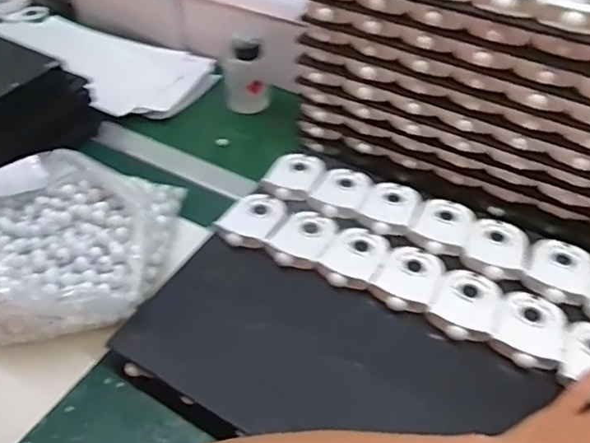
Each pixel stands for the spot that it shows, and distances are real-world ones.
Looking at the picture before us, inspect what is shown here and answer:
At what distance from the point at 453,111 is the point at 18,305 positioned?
49.7 cm

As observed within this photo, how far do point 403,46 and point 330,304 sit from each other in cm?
29.3

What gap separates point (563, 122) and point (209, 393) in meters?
0.436

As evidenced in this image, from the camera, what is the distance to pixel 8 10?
112.8 cm

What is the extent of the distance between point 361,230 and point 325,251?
0.059 m

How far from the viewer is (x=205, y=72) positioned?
940 millimetres

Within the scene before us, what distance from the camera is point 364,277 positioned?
0.585 m

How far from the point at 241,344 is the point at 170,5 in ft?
2.223

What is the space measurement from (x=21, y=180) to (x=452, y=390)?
1.689 feet

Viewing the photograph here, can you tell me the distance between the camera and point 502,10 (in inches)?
21.97

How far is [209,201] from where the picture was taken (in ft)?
2.375

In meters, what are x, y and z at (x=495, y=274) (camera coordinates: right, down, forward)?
(0.203, 0.055, 0.596)

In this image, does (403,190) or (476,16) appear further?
(403,190)

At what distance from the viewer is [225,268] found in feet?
1.959

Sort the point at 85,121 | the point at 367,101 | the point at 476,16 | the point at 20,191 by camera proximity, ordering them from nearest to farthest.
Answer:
1. the point at 476,16
2. the point at 20,191
3. the point at 367,101
4. the point at 85,121

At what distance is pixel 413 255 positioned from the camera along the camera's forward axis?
0.615 meters

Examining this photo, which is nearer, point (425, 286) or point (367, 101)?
point (425, 286)

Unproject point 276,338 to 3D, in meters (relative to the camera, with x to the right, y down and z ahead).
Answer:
(-0.018, 0.111, 0.537)

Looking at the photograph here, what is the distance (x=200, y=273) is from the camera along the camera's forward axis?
1.929ft

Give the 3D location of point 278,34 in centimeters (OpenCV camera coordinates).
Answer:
(-2.4, -26.0, 81.3)

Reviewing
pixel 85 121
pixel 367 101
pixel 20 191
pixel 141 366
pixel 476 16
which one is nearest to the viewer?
pixel 141 366

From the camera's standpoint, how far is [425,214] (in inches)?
26.08

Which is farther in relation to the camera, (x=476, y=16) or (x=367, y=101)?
(x=367, y=101)
